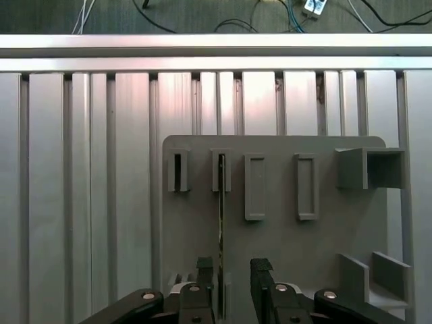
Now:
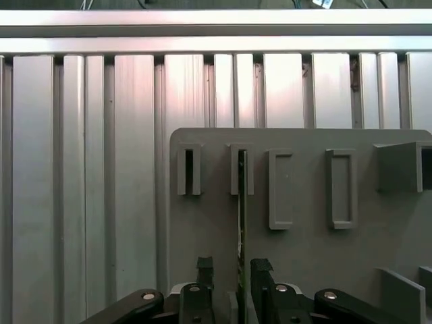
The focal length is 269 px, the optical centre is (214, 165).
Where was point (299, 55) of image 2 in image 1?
[272, 72]
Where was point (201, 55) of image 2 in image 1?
[189, 73]
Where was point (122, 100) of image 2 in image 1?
[122, 111]
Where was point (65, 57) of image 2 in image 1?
[73, 74]
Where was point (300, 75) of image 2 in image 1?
[273, 90]
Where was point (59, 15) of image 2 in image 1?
[69, 38]
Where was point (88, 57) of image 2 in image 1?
[92, 75]
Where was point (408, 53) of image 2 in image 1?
[365, 71]
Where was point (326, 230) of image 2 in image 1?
[294, 221]
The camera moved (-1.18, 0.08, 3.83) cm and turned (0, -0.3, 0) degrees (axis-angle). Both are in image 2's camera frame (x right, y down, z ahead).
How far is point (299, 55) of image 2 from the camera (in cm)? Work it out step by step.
In image 1: (272, 72)
Lens distortion: small
Without the rotation = (272, 72) rotated by (0, 0.3, 0) degrees = (273, 72)
Shift in x = 273 − 299 = -26 px
Pixels from centre = 273 − 214 = 59 px
Depth = (focal length × move right − pixels from centre × move ahead) / shift = (269 × (-1.18) − 59 × 3.83) / (-26) = (-317.42 − 225.97) / (-26) = -543.39 / (-26) = 20.9 cm
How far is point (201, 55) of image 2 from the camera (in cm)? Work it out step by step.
In image 1: (189, 73)
Lens distortion: small
Without the rotation = (189, 73) rotated by (0, 0.3, 0) degrees = (190, 73)
Shift in y = 73 − 55 = 18 px
Pixels from centre = 73 − 165 = -92 px
Depth = (focal length × move down − pixels from centre × move ahead) / shift = (269 × 0.08 − (-92) × 3.83) / 18 = (21.52 − (-352.36)) / 18 = 373.88 / 18 = 20.8 cm
